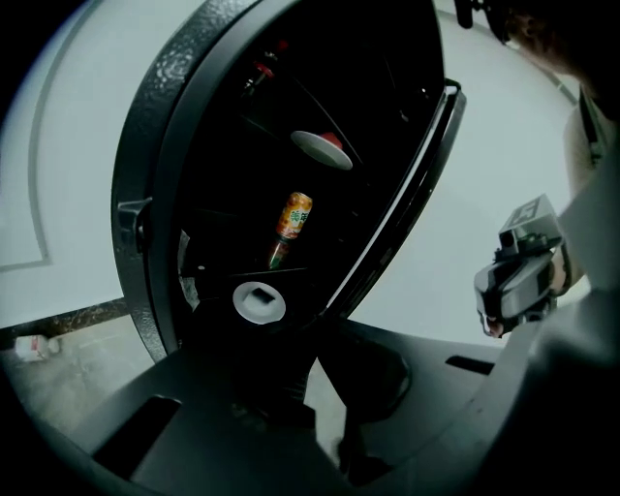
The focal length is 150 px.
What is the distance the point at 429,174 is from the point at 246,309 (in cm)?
54.4

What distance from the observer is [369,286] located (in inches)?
13.37

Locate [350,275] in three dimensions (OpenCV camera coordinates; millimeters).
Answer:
(92, 67, 349)

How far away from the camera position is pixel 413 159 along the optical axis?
0.248m

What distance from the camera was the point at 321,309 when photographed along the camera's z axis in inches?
15.28

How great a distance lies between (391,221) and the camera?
297 mm

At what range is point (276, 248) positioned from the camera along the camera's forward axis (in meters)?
0.362

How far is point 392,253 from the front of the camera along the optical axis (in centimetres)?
30.9

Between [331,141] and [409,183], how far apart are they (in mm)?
186

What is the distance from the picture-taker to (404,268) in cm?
35.9

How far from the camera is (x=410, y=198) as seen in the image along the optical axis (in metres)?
0.273

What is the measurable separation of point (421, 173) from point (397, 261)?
0.219 m

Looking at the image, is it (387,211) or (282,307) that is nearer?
(387,211)

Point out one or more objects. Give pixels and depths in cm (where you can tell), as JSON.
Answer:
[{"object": "fridge", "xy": [162, 145]}, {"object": "plate", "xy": [308, 145], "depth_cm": 25.3}, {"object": "can", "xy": [294, 215], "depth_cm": 32.8}, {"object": "small white dish", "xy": [259, 302], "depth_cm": 39.4}]

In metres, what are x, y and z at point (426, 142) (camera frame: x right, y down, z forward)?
(0.250, -0.232, 0.231)

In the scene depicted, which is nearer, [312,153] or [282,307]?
[312,153]

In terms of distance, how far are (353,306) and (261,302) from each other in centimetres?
25.7
